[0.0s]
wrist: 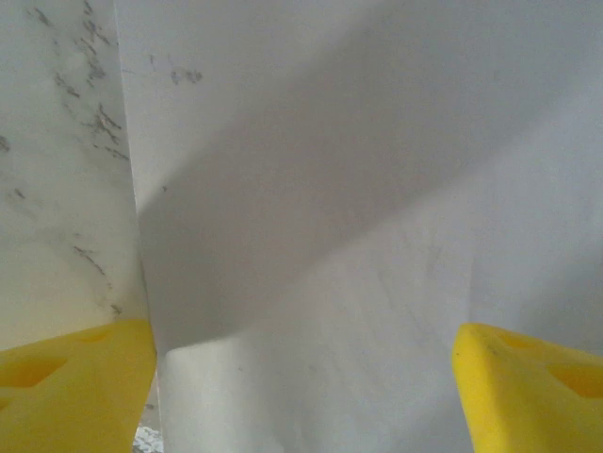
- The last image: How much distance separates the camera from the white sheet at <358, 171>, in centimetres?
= 11.0
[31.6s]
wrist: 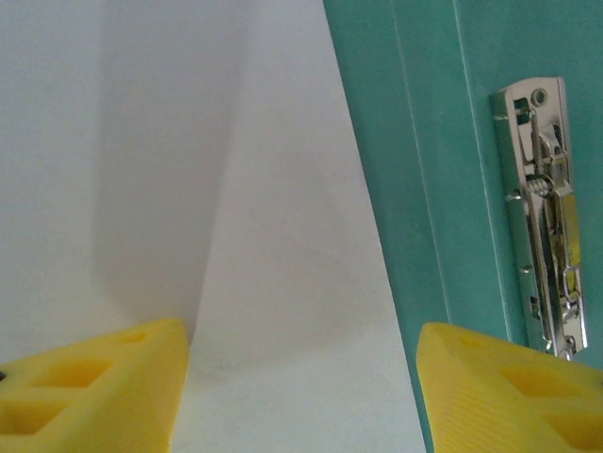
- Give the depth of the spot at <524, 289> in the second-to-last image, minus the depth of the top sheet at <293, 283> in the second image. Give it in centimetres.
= 6.7
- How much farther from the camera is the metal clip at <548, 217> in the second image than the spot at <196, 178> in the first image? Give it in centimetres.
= 2.5
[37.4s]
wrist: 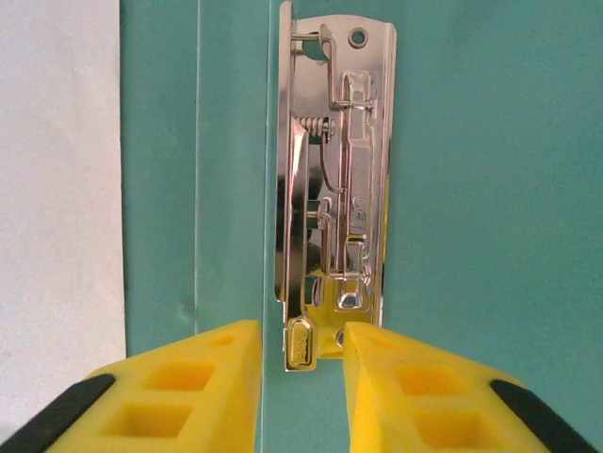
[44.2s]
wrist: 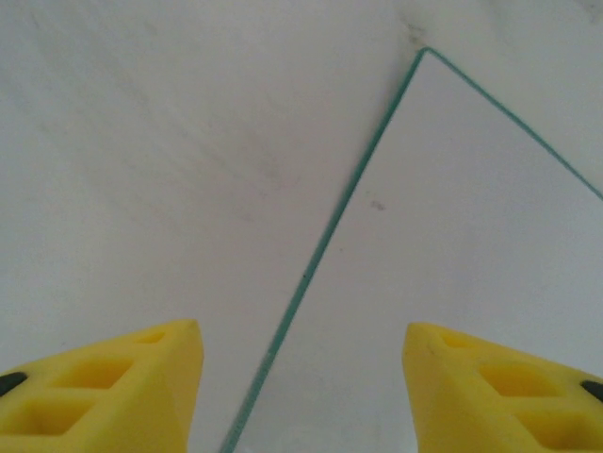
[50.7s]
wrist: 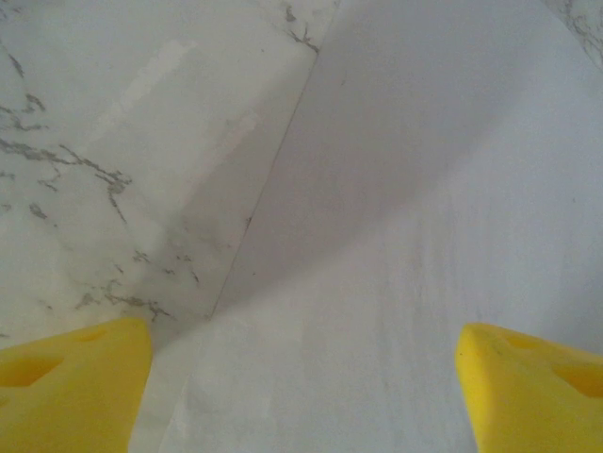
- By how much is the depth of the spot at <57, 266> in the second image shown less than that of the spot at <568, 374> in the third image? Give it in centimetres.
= 3.9
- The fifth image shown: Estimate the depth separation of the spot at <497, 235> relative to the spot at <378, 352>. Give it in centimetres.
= 2.5
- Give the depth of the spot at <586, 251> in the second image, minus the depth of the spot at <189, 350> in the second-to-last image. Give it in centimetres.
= 4.4
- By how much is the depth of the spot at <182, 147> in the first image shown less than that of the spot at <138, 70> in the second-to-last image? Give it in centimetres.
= 4.5
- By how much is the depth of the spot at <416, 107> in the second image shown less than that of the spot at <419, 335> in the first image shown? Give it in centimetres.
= 3.7
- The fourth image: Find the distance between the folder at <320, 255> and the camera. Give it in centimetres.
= 15.2
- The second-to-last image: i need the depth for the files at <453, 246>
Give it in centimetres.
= 17.6
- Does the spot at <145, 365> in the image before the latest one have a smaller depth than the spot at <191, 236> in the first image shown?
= Yes
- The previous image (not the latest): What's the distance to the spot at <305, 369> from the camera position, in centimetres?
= 14.8
